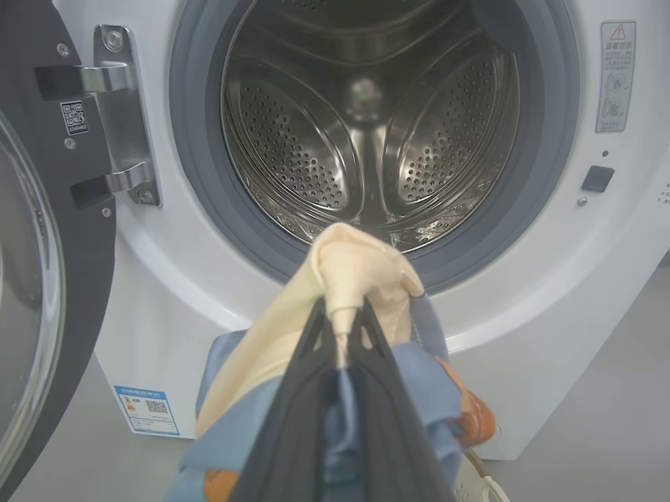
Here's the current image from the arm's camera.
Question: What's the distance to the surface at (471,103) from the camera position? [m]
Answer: I'd say 0.584 m.

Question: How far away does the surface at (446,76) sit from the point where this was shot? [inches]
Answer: The depth is 22.3 in.

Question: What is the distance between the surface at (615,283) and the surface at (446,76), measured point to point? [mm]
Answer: About 415 mm.

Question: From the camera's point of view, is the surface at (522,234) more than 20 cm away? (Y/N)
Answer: Y

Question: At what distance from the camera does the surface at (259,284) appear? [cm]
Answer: Maybe 36.9 cm.

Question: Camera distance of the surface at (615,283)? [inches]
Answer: Its depth is about 12.8 in.

